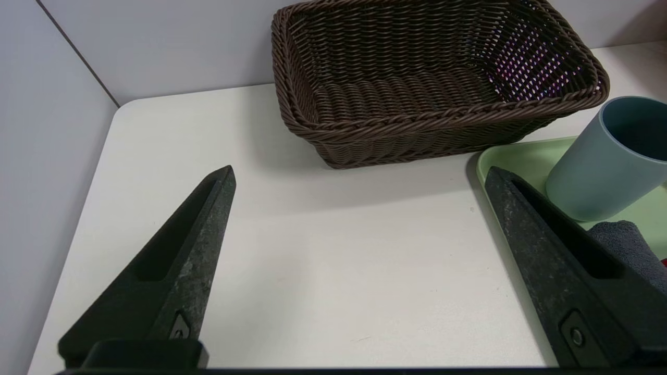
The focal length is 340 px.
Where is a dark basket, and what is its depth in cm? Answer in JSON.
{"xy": [437, 78], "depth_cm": 43.8}
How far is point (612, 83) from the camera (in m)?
0.436
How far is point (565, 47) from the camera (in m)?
0.329
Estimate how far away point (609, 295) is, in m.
0.069
